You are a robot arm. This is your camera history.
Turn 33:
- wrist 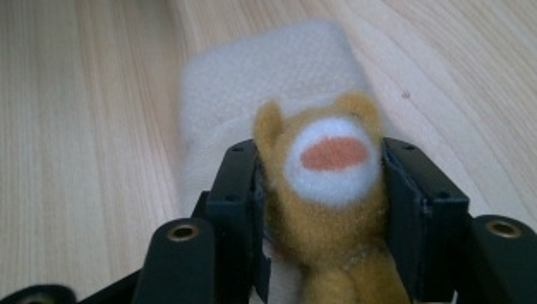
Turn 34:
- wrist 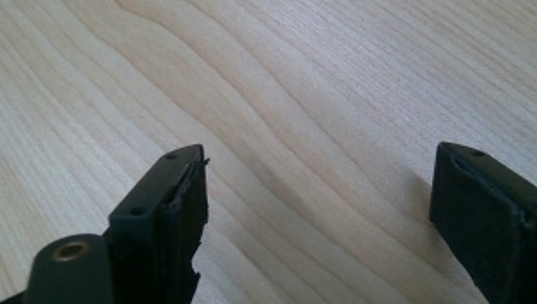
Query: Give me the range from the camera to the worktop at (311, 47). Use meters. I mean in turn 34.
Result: 0.131 m
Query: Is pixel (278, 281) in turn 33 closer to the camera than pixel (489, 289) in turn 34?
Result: No
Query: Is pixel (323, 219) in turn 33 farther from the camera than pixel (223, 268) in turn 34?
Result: No
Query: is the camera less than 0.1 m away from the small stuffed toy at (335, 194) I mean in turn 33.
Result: Yes
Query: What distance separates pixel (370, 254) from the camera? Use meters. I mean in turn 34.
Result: 0.109 m
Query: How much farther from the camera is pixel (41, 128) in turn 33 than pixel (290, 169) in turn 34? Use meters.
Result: 0.077 m
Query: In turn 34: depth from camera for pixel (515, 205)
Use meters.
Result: 0.063 m
